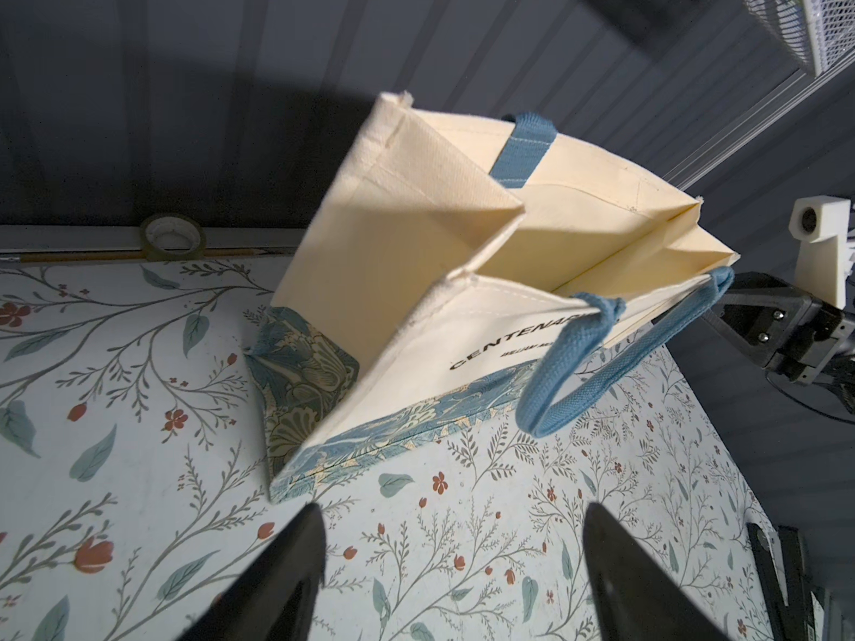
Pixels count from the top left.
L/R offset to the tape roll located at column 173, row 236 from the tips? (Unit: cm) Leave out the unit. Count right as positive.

-22.9

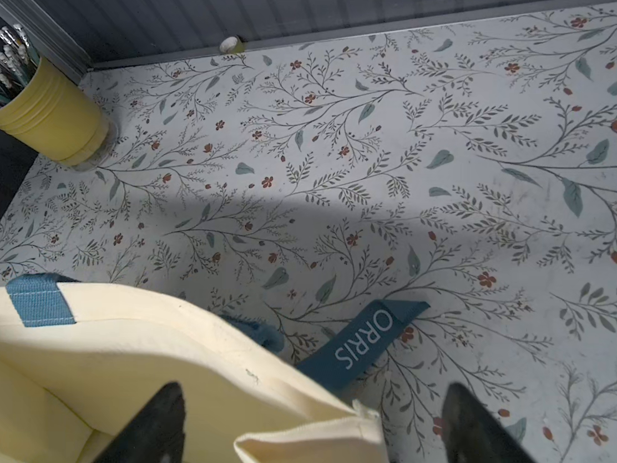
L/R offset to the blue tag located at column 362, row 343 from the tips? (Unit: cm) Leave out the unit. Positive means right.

4.2

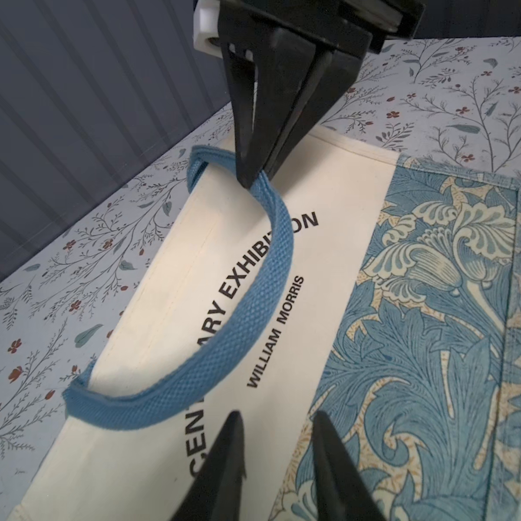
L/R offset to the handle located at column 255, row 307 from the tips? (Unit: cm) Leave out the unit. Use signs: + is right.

-1.0

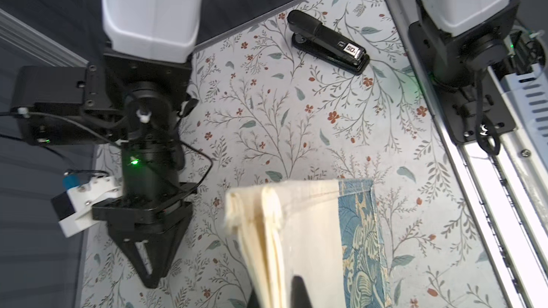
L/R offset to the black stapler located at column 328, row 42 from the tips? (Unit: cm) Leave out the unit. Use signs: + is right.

8.4

